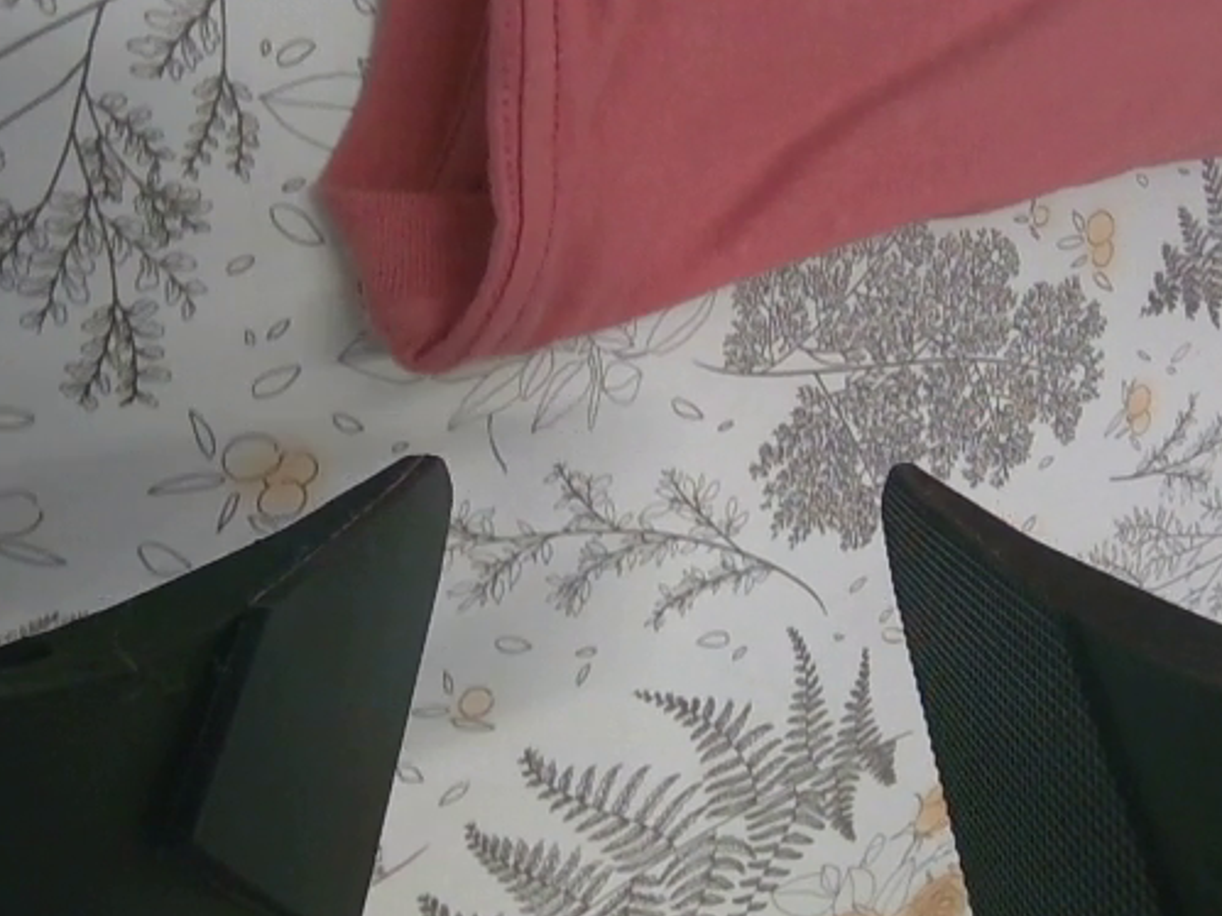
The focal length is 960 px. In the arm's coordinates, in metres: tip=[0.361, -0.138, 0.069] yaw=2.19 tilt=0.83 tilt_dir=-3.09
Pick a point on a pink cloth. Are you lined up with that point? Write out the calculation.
Pink cloth: at (760, 18)
Where the gripper would land if it went straight down: (530, 407)
Offset right in the image ≈ 0.041 m
Offset up in the image ≈ 0.075 m
Image right, in the arm's axes = (cos(yaw), sin(yaw)) = (cos(2.19), sin(2.19)) = (-0.580, 0.814)
Image up, in the arm's axes = (-sin(yaw), cos(yaw)) = (-0.814, -0.580)
Move = offset right * image right + offset up * image up = 0.041 * (-0.580, 0.814) + 0.075 * (-0.814, -0.580) = (-0.085, -0.010) m
Goal = tip + move = (0.361, -0.138) + (-0.085, -0.010) = (0.276, -0.148) m
Length of the move = sqrt((-0.085)^2 + (-0.010)^2) = 0.086 m
Lined up (within 0.02 m)? 0.086 >= 0.02, so no
